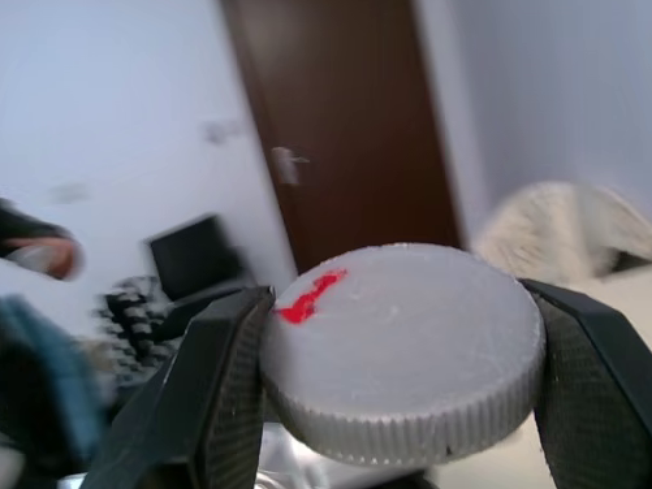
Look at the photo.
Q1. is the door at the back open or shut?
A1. The door looks shut.

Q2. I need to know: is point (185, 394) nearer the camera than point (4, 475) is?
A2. Yes.

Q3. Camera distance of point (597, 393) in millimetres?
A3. 66 mm.

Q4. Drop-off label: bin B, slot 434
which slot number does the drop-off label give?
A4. Slot 434

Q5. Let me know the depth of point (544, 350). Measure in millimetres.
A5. 81 mm.

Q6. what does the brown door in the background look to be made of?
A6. Probably wood

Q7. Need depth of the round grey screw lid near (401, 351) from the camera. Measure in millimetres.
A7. 84 mm.

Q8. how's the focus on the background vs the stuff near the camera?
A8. The background is blurry, while the nearby objects are noticeably sharper.

